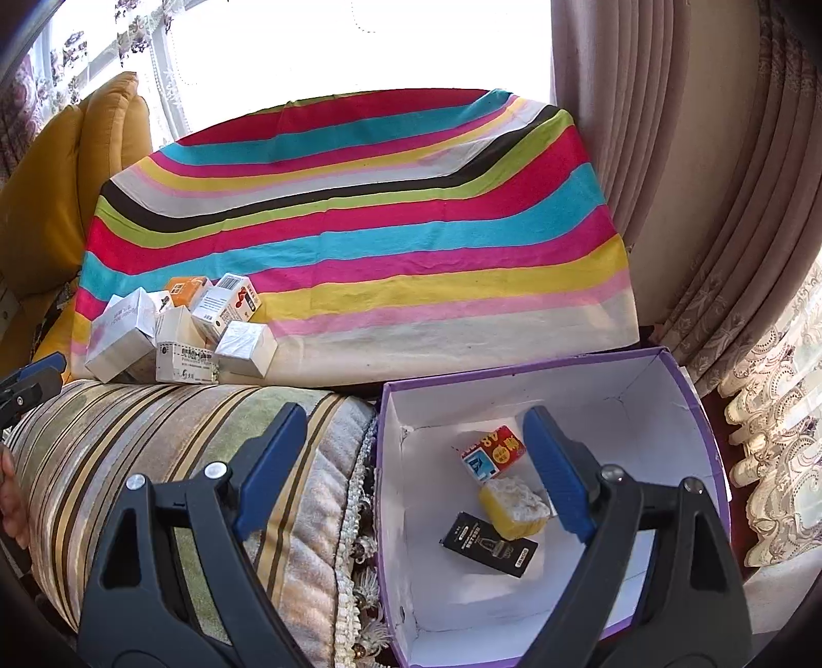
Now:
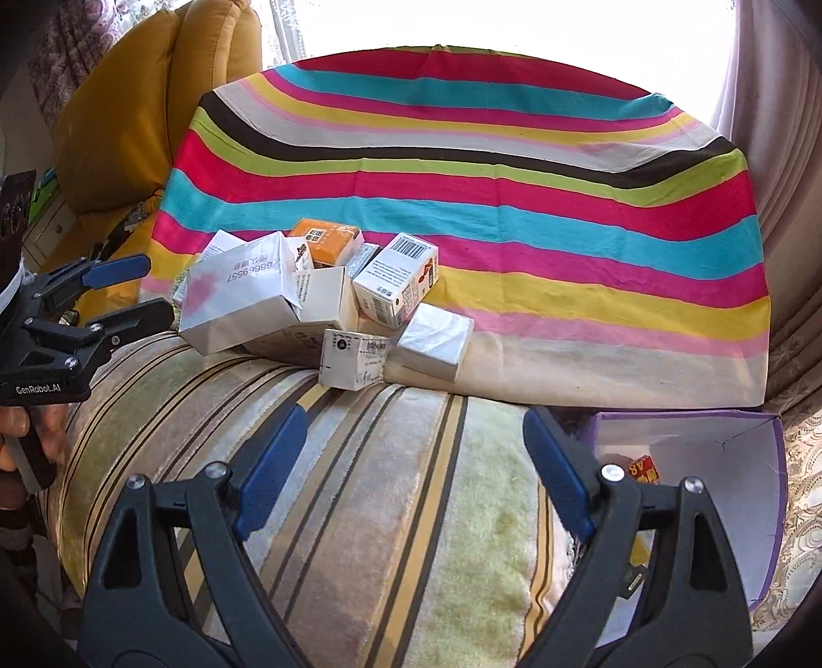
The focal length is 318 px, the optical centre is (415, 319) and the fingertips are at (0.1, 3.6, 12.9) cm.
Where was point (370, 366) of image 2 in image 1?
[189, 367]
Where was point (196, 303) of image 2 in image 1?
[94, 344]
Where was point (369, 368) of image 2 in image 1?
[188, 368]
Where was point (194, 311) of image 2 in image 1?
[93, 349]
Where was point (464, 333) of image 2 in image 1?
[257, 337]
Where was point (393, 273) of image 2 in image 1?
[215, 303]
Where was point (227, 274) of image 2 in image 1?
[110, 321]
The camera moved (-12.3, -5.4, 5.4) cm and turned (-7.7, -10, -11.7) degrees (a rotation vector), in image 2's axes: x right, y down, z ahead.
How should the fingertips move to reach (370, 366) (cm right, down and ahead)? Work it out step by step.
Same point in image 1: (189, 367)
Lens distortion: too large to triangulate
Depth by eye ≈ 19.3 cm
Right of the camera = (x − centre x) × depth / focal length = (370 − 415) × 19.3 / 318 = -2.7 cm
Down from the camera = (y − centre y) × depth / focal length = (366 − 319) × 19.3 / 318 = 2.9 cm
Offset = (right, down, depth) − fingertips = (-2.7, 2.9, 19.3) − (0.1, 3.6, 12.9) = (-2.8, -0.7, 6.4) cm
Between the fingers? no
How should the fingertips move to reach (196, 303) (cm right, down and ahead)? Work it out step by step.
Same point in image 1: (94, 344)
Lens distortion: too large to triangulate
Depth by eye ≈ 18.4 cm
Right of the camera ≈ -15.4 cm
Down from the camera ≈ -1.1 cm
Offset = (right, down, depth) − fingertips = (-15.4, -1.1, 18.4) − (0.1, 3.6, 12.9) = (-15.5, -4.7, 5.5) cm
Between the fingers? no
